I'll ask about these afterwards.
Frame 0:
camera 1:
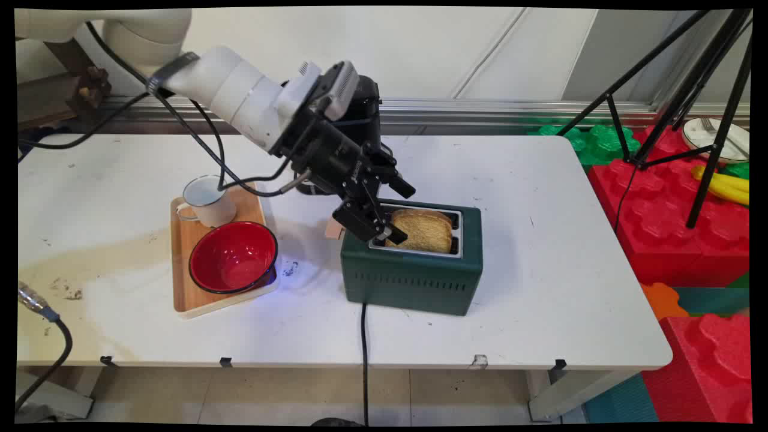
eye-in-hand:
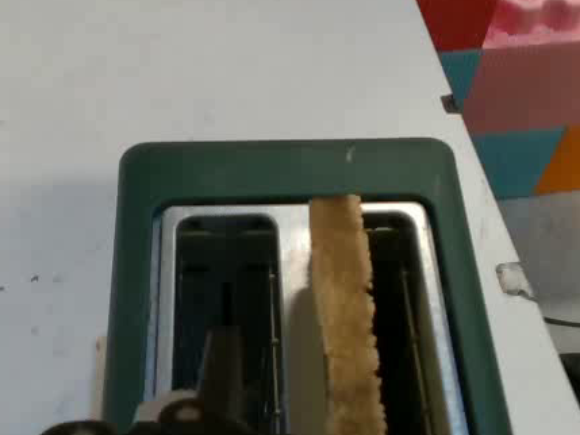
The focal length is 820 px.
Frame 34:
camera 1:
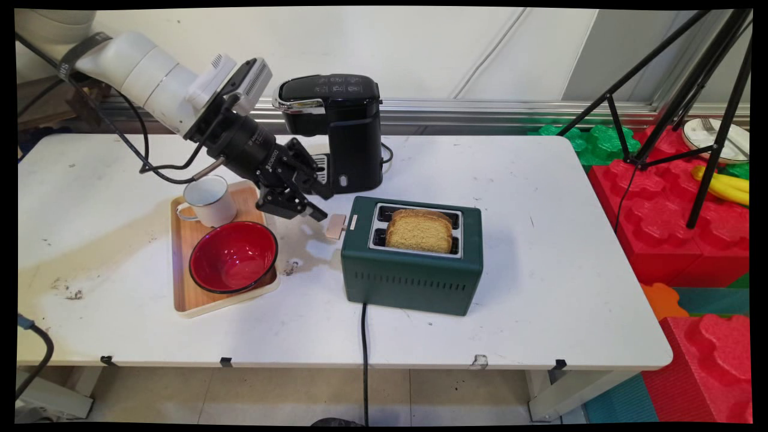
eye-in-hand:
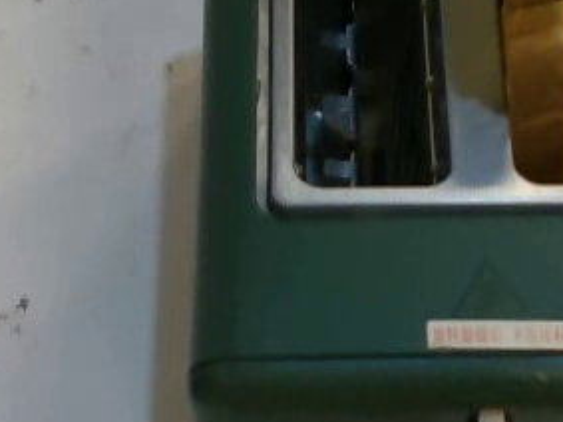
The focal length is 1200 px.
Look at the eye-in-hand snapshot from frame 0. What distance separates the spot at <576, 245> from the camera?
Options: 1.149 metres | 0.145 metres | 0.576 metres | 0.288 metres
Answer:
1.149 metres
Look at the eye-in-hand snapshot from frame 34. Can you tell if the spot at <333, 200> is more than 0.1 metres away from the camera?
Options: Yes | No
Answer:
Yes
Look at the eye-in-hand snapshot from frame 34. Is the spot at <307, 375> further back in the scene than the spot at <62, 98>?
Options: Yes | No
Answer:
No
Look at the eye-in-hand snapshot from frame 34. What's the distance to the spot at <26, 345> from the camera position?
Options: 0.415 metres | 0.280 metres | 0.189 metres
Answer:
0.415 metres
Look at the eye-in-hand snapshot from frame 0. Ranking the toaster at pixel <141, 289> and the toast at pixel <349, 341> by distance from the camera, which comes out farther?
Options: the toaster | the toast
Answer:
the toaster
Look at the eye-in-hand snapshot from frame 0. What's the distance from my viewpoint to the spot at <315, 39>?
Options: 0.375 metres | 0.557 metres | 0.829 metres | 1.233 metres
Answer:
0.557 metres
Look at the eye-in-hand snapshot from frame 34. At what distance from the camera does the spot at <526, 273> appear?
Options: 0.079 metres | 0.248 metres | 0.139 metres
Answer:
0.248 metres
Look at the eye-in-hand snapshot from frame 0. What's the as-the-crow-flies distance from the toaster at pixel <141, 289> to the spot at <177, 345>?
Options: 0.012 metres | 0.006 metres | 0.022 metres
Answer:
0.022 metres
